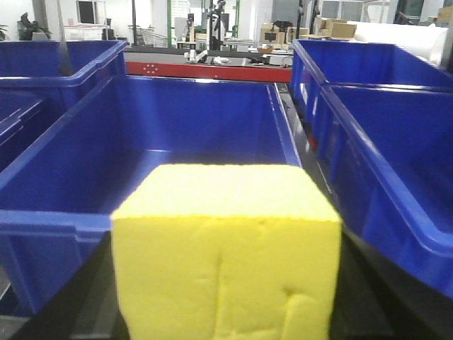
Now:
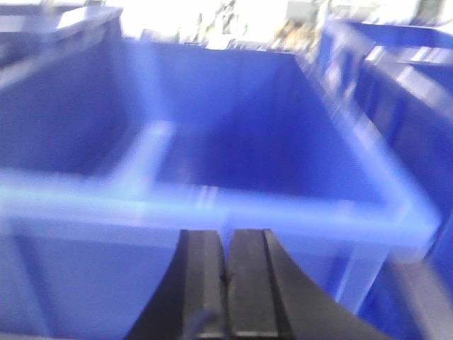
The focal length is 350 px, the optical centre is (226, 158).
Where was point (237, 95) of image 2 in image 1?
[221, 121]
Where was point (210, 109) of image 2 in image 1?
[199, 132]
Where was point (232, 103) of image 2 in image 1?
[217, 126]
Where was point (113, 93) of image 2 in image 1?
[120, 123]
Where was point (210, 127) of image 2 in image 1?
[200, 147]
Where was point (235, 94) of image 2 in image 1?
[219, 120]
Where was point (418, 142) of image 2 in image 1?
[352, 161]
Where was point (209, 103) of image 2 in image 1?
[199, 128]
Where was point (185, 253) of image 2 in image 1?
on the gripper
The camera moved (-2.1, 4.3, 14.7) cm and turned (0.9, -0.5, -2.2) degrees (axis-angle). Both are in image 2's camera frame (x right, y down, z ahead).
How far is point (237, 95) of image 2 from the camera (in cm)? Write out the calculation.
Match in image 1: (221, 121)
Lens distortion: small
With the camera's turn undone = (221, 121) rotated by (-0.9, 0.5, 2.2) degrees = (225, 126)
Disparity in y = 126 - 95 = 31 px
Pixels from centre = 126 - 158 = -32 px
Depth = (focal length * move down - pixels from centre * move ahead) / disparity = (350 * 4.3 - (-32) * 14.7) / 31 = (1505 - (-470.4)) / 31 = 1975.4 / 31 = 63.7 cm
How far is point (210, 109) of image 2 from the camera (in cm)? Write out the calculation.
Match in image 1: (199, 132)
Lens distortion: small
With the camera's turn undone = (199, 132) rotated by (-0.9, 0.5, 2.2) degrees = (203, 137)
Disparity in y = 137 - 109 = 28 px
Pixels from centre = 137 - 158 = -21 px
Depth = (focal length * move down - pixels from centre * move ahead) / disparity = (350 * 4.3 - (-21) * 14.7) / 28 = (1505 - (-308.7)) / 28 = 1813.7 / 28 = 64.8 cm
